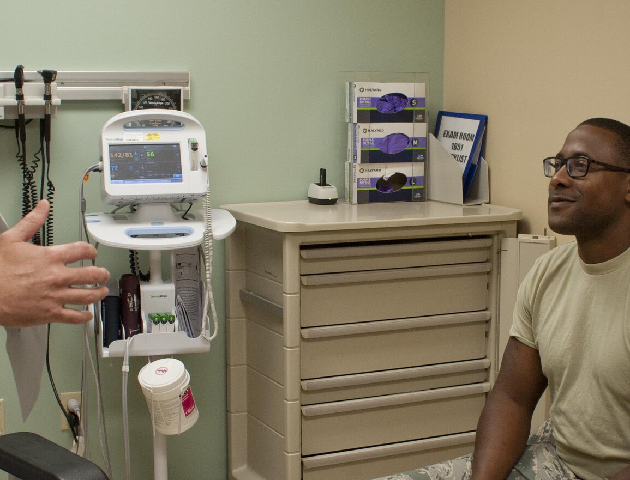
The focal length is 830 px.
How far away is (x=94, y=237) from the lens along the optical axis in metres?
2.26

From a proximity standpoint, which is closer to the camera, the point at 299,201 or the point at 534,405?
the point at 534,405

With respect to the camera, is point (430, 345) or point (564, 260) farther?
point (430, 345)

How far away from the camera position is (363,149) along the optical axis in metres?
2.93

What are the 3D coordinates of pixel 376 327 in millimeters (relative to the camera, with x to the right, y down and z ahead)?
(185, 267, 2586)

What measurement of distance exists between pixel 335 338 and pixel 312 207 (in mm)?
477

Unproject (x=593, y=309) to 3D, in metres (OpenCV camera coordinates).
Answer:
(0.58, 0.15, 1.84)

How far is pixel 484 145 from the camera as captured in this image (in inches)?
120

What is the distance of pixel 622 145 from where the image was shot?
182cm

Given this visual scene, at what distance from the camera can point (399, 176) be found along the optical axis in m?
2.96

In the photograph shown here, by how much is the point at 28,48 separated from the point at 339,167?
1.17m

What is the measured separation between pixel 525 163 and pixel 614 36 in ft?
1.66

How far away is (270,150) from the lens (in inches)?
115

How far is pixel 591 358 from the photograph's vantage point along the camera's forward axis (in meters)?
1.82

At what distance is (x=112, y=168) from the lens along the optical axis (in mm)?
2342

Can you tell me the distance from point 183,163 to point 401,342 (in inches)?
34.9

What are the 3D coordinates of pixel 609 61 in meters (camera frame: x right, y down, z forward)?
(0.86, -0.53, 2.54)

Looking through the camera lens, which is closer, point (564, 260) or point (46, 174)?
point (564, 260)

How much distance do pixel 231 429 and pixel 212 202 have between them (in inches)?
30.9

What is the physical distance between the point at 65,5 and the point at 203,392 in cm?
138

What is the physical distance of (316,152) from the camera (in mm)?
3012
